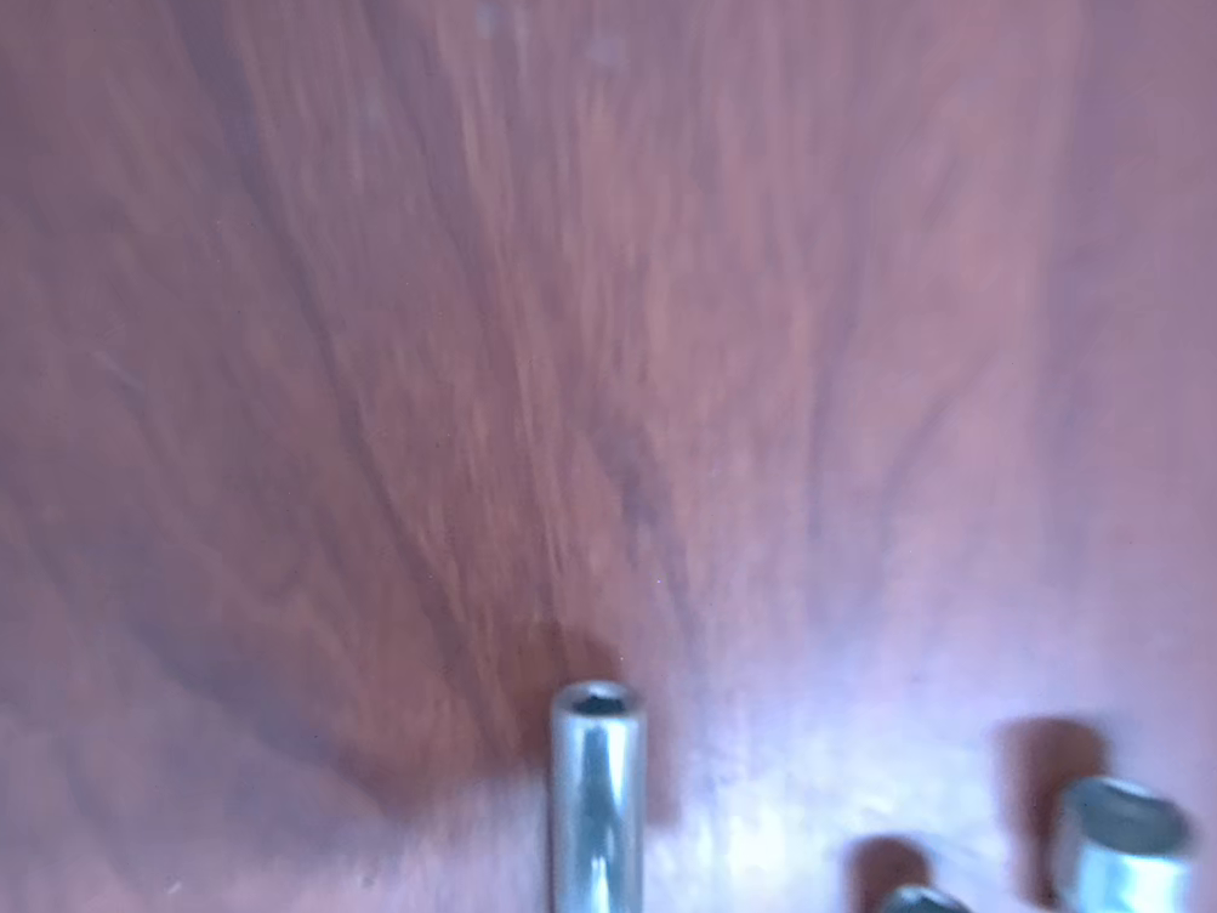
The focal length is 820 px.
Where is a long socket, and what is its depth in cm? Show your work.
Pixel: (595, 865)
Edges: (550, 872), (642, 874)
Size in the image = √((642 − 550)² + (874 − 872)²) = 92 px
Actual size ≈ 1.2 cm
Depth = focal length × actual size / size in the image = 820 × 1.2 / 92 = 10.7 cm
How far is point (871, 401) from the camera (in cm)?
10.2
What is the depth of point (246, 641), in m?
0.103
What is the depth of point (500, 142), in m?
0.091
